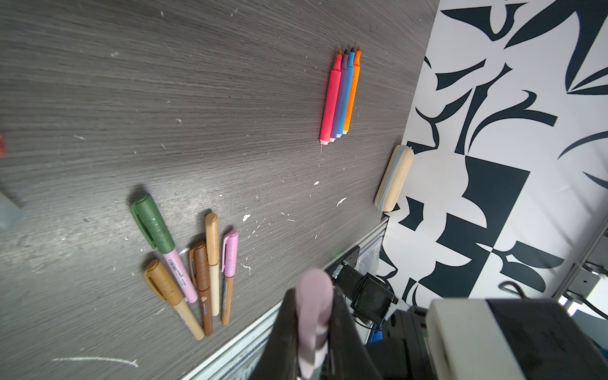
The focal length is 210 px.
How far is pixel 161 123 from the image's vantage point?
0.174m

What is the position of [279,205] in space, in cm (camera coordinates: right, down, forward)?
(-4.7, 3.4, 31.3)

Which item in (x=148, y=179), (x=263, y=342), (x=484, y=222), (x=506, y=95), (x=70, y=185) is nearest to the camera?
(x=70, y=185)

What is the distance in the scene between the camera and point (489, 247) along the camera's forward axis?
0.584 meters

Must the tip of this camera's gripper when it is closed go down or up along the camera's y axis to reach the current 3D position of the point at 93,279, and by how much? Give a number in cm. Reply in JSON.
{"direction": "down", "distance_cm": 2.4}

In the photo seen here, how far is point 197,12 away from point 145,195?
0.147m

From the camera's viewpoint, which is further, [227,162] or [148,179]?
[227,162]

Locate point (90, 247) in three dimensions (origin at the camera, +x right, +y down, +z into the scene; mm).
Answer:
(-173, 48, 165)

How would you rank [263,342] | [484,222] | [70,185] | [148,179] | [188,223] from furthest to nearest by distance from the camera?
[484,222], [263,342], [188,223], [148,179], [70,185]

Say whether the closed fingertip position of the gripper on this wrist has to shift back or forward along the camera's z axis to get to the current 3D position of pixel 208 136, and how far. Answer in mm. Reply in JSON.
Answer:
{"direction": "forward", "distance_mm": 111}

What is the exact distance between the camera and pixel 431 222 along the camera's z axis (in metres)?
0.671

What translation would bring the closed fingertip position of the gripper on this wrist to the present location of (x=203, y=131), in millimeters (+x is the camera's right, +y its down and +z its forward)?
(-102, -95, 106)

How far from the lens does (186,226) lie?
0.218 metres

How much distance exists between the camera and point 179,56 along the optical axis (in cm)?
16.9

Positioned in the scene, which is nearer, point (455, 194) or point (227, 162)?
point (227, 162)

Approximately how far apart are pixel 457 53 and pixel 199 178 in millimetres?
680

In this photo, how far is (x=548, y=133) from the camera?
0.478 metres

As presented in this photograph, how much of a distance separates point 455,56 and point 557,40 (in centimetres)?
18.5

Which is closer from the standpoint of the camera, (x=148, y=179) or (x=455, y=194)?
(x=148, y=179)

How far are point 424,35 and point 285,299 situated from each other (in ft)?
2.068

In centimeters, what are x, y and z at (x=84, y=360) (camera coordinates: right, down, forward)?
(-20.0, 14.7, 18.8)

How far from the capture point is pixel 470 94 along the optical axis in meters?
0.557

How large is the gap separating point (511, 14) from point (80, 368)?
2.906 ft

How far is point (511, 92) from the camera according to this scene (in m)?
0.506

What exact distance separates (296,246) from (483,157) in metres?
0.539

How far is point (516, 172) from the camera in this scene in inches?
20.57

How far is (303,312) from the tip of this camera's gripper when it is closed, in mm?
29
